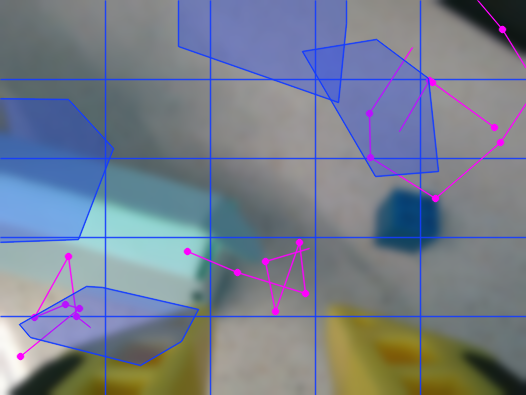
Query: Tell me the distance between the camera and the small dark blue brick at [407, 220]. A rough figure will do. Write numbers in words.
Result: twenty-two centimetres
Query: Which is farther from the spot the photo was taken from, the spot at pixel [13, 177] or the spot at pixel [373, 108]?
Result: the spot at pixel [373, 108]
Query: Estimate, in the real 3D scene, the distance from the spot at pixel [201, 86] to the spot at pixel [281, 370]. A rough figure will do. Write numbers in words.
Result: twenty-six centimetres
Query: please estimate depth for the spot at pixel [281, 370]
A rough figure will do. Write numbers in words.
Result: twenty-one centimetres
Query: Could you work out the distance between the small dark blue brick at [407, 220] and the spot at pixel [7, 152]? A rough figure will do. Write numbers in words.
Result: twenty-three centimetres
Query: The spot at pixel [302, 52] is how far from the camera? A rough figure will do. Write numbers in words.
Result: thirty-five centimetres
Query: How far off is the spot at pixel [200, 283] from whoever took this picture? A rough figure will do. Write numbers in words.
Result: fourteen centimetres
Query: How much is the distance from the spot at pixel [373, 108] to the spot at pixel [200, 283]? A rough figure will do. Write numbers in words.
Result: twenty-five centimetres
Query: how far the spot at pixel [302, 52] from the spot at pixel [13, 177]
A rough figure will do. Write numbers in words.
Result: thirty centimetres
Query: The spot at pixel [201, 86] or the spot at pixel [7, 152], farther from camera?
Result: the spot at pixel [201, 86]
